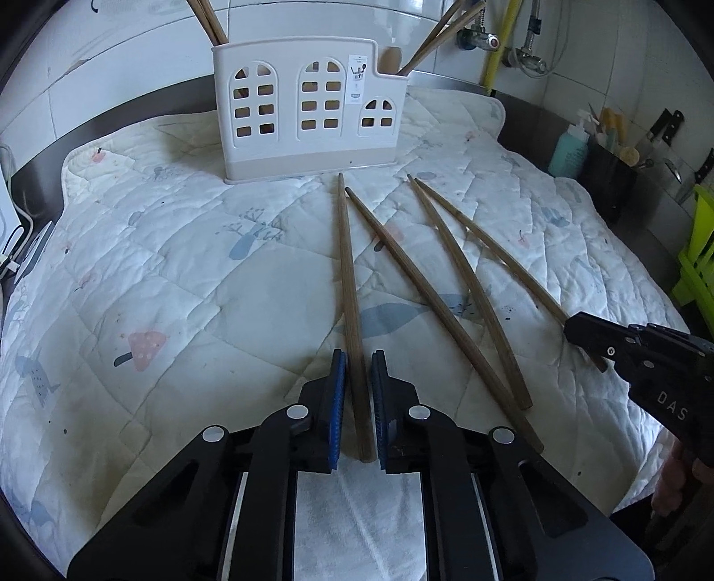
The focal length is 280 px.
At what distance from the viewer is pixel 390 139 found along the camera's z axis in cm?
27.0

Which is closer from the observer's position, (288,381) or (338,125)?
(288,381)

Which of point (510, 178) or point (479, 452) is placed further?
point (510, 178)

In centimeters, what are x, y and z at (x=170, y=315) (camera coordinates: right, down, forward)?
(-11.0, 1.6, 13.2)

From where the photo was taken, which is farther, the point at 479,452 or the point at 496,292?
the point at 496,292

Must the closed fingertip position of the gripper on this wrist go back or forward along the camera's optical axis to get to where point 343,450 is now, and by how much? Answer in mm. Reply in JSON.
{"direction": "back", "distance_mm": 31}

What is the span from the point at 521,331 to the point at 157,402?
204mm

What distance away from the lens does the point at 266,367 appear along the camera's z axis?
12.1cm

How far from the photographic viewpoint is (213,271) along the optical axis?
0.158 meters

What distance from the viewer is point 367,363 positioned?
0.418ft

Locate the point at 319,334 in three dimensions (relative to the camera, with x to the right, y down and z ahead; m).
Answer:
(-0.020, 0.023, 0.137)

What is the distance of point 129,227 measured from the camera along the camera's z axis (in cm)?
18.6

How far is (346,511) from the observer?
0.081 meters

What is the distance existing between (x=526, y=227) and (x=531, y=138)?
457mm

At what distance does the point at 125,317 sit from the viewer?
12.5 centimetres

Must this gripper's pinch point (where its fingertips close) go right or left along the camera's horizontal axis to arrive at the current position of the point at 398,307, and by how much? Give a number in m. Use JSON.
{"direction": "right", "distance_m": 0.022}

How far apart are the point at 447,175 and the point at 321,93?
0.167m

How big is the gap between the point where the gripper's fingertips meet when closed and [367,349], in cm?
0.7

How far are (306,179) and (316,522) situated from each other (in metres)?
0.262

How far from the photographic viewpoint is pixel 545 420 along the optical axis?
0.108m

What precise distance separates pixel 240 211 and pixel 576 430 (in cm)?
28.0

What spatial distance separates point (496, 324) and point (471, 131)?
0.443 meters

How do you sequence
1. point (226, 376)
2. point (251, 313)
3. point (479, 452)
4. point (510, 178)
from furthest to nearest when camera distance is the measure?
point (510, 178)
point (251, 313)
point (226, 376)
point (479, 452)

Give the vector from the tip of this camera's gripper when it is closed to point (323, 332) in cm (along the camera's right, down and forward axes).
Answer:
(-1.8, -1.3, 0.7)

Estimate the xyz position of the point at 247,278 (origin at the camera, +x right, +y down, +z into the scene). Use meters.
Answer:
(-0.068, -0.006, 0.157)

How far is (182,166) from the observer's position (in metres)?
0.273

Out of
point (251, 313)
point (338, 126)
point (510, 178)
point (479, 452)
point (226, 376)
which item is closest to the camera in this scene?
point (479, 452)
